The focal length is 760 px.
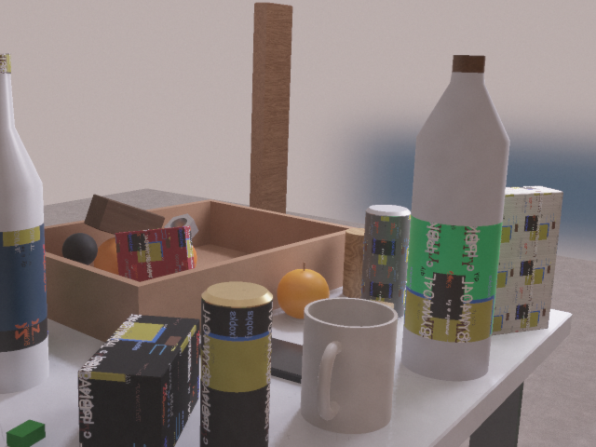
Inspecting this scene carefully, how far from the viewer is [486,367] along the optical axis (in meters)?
0.766

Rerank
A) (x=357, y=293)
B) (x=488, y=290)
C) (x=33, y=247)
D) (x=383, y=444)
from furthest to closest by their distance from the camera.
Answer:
(x=357, y=293)
(x=488, y=290)
(x=33, y=247)
(x=383, y=444)

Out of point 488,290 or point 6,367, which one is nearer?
point 6,367

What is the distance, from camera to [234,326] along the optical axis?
538 millimetres

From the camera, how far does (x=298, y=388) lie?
0.714m

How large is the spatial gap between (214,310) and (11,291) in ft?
0.744

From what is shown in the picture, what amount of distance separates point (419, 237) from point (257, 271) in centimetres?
23.4

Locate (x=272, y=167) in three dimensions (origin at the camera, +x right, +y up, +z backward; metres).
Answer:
(-0.095, 0.208, -2.794)

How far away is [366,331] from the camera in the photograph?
0.614 metres

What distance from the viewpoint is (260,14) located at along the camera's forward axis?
264.6 centimetres

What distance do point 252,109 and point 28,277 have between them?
2112 millimetres

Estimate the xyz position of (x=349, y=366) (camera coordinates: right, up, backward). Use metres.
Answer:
(0.042, -0.116, -0.619)

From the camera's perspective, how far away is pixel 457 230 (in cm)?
71.7

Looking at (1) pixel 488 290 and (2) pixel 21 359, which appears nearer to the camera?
(2) pixel 21 359

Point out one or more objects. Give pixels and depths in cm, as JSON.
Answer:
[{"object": "block", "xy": [119, 216], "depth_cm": 97.6}, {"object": "mug", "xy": [351, 363], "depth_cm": 61.8}, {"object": "box", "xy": [141, 384], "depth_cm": 54.3}]

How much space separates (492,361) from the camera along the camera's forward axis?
0.801 m

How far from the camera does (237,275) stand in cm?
87.2

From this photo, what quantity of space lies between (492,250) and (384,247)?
17.7 cm
